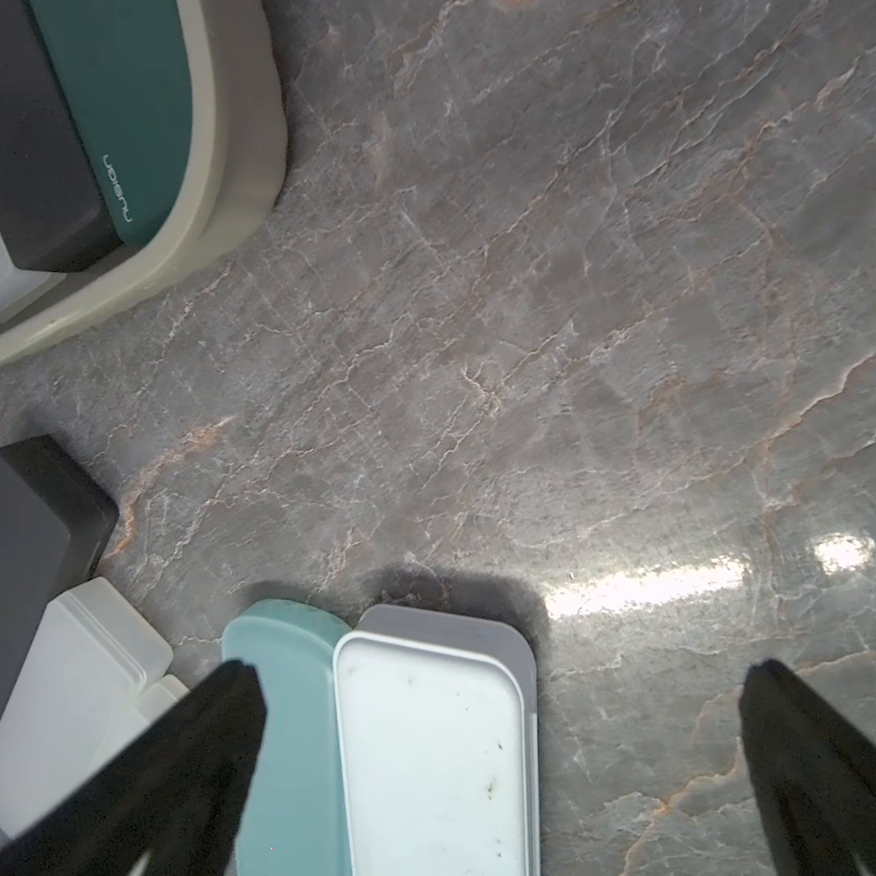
(1) Gripper needs to go left or right to reach the teal case located at 282,637?
Solution: Left.
(2) After a 51 millimetres push forward along its pointing axis, is the end effector still shy of the teal case located at 282,637?
Solution: Yes.
